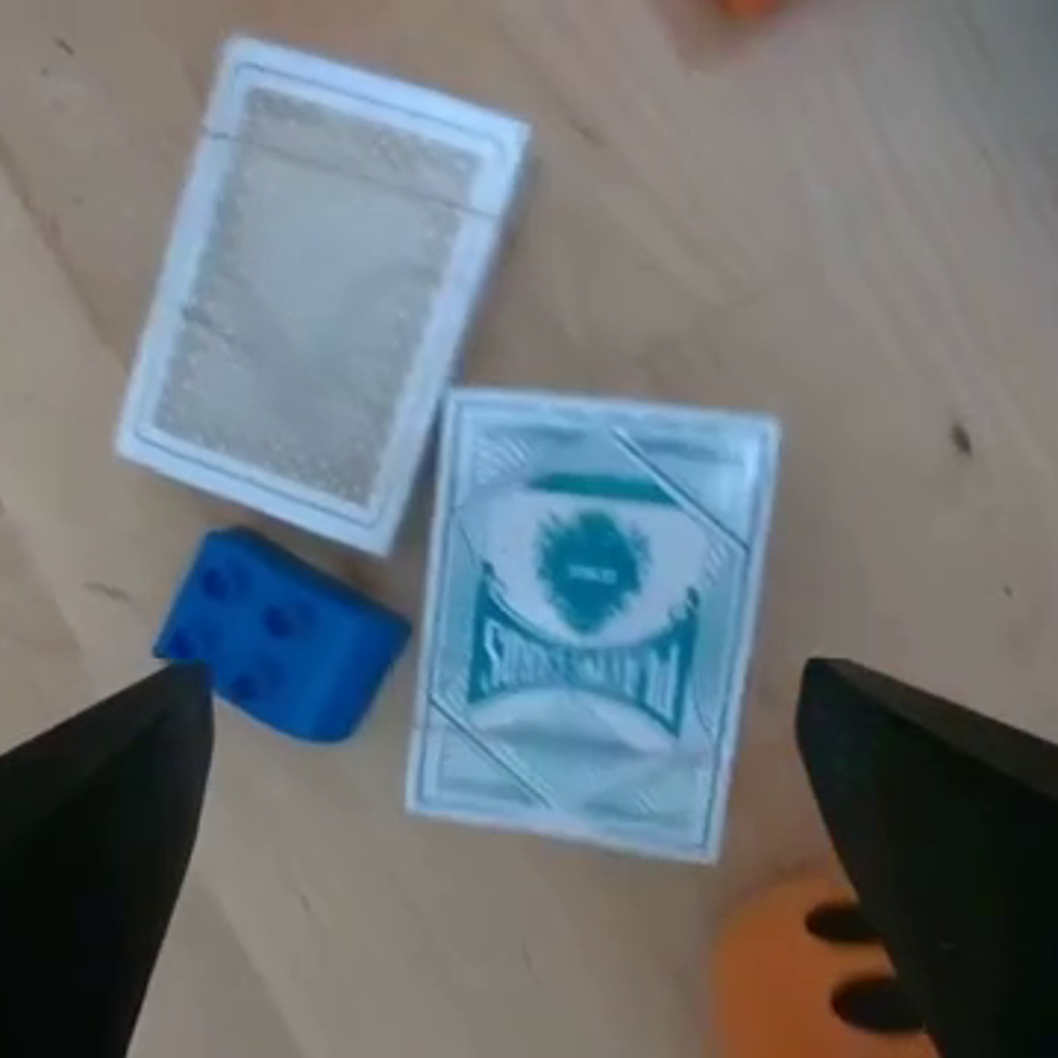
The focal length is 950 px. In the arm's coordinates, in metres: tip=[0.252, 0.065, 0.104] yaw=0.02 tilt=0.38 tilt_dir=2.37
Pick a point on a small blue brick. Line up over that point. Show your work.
Small blue brick: pixel (298, 642)
Spot straight below the gripper: (577, 591)
Offset right in the image ≈ -0.059 m
Offset up in the image ≈ -0.013 m
Image right, in the arm's axes = (cos(yaw), sin(yaw)) = (cos(0.02), sin(0.02)) = (1.000, 0.020)
Image up, in the arm's axes = (-sin(yaw), cos(yaw)) = (-0.020, 1.000)
Move = offset right * image right + offset up * image up = -0.059 * (1.000, 0.020) + (-0.013) * (-0.020, 1.000) = (-0.059, -0.014) m
Goal = tip + move = (0.252, 0.065) + (-0.059, -0.014) = (0.193, 0.051) m
Distance to move = sqrt((-0.059)^2 + (-0.014)^2) = 0.061 m
Lined up before the move (within 0.02 m)? 0.061 >= 0.02, so no
